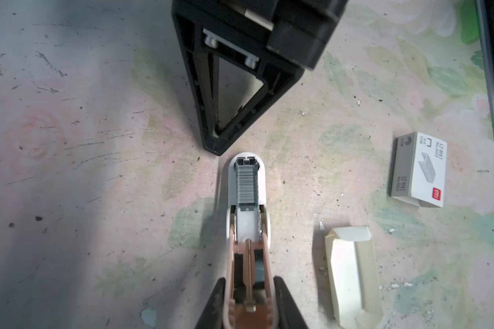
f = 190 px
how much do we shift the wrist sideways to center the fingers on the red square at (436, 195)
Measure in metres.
right by 0.153 metres
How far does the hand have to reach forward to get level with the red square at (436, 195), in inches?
2.6 inches
